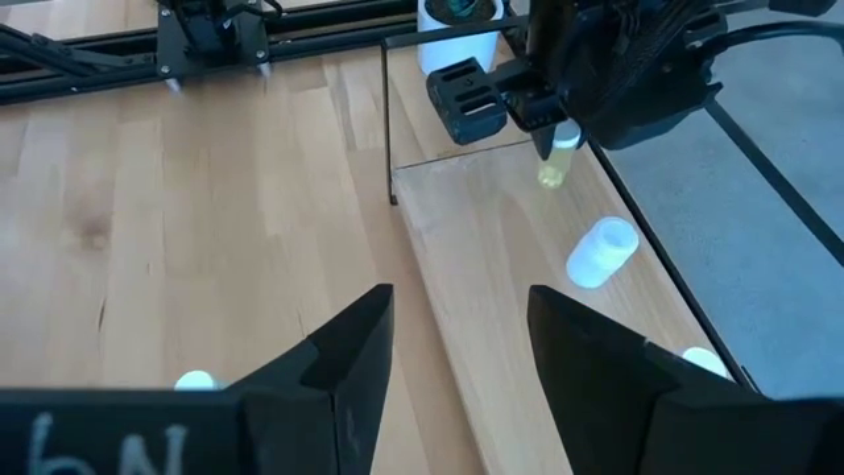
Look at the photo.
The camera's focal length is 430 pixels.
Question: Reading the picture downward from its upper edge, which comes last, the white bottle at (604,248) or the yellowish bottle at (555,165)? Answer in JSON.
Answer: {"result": "the white bottle"}

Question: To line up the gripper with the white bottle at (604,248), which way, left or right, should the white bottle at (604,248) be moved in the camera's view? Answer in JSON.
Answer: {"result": "left"}

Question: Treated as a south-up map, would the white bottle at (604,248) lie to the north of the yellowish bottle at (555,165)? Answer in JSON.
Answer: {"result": "yes"}

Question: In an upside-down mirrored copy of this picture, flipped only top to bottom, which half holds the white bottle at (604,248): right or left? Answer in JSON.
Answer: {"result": "right"}

